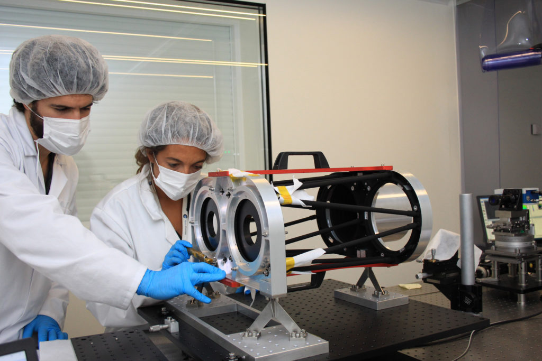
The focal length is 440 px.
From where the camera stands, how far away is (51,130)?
1.36m

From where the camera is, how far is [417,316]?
3.74 feet

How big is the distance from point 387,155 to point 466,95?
2.86ft

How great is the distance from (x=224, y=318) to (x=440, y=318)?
1.83 feet

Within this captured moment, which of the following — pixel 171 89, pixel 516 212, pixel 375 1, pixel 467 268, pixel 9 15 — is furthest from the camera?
pixel 375 1

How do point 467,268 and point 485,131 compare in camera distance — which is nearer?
point 467,268

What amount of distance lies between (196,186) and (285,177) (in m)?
1.08

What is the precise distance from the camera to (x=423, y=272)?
4.76 ft

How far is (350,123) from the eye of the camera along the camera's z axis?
119 inches

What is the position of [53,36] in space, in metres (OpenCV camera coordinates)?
(-0.71, -0.47, 1.42)

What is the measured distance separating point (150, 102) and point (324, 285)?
1487 mm

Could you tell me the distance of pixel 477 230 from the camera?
3281 mm

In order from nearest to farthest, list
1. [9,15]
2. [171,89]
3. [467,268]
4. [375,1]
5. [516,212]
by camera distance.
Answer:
1. [467,268]
2. [516,212]
3. [9,15]
4. [171,89]
5. [375,1]

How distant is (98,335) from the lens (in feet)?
3.57

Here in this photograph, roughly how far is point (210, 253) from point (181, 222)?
1.87 ft

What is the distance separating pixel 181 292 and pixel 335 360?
0.39 metres

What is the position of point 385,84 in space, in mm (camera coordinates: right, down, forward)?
(832, -699, 3182)

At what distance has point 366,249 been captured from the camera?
1274mm

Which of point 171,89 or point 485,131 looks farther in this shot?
point 485,131

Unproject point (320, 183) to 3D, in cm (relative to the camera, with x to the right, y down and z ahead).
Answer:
(13, 1, 112)

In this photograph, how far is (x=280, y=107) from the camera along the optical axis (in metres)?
2.78

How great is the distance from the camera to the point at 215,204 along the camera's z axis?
3.62 ft
